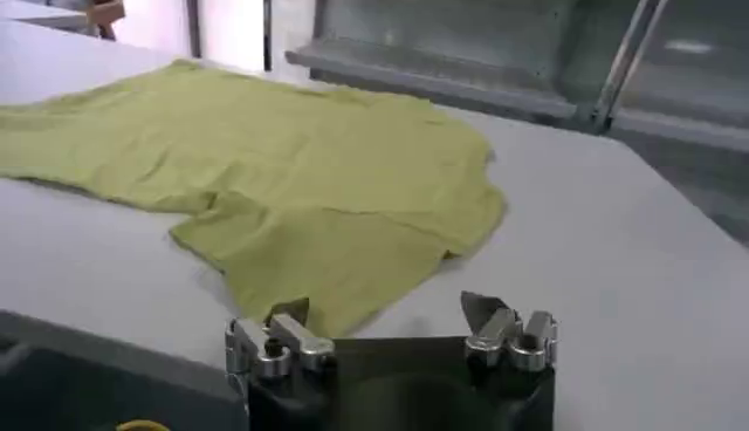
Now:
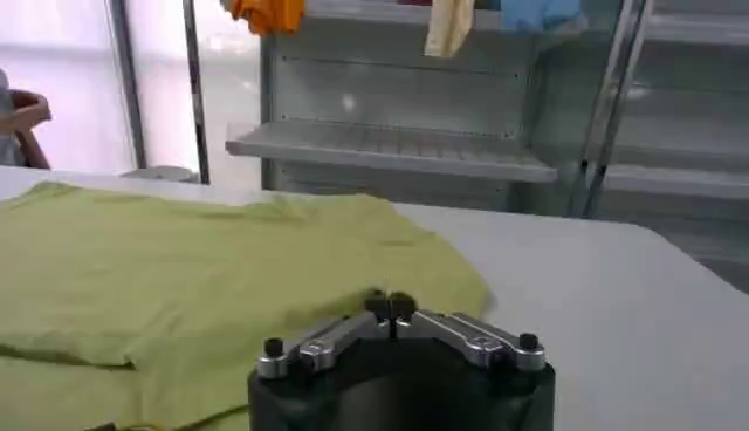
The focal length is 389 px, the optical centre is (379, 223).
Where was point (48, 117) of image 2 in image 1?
[123, 15]
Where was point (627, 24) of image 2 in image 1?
out of view
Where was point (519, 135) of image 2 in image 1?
[549, 74]
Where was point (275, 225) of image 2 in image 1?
[349, 106]
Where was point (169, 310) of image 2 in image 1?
[297, 137]
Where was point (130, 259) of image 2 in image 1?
[261, 111]
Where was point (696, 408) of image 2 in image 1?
[596, 213]
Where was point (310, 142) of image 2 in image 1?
[359, 59]
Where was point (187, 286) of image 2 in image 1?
[303, 128]
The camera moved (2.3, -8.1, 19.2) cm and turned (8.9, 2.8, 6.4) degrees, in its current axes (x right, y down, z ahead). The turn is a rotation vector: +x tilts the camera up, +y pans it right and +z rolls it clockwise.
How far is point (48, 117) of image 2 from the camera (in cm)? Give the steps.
Match in image 1: (123, 15)
Lens distortion: small
Corrected for the turn = (123, 15) rotated by (-8.9, -2.8, -6.4) degrees = (94, 111)
Shift in x = 94 - 48 = 46 px
Pixels from centre = 94 - 379 = -285 px
Depth = (focal length · move right - pixels from centre · move ahead) / shift = (389 · 2.3 - (-285) · 19.2) / 46 = (894.7 - (-5472)) / 46 = 6366.7 / 46 = 138.4 cm
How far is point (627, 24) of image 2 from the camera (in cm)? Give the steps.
Match in image 1: out of view, so can't triangulate
Depth by eye ≈ 78.8 cm
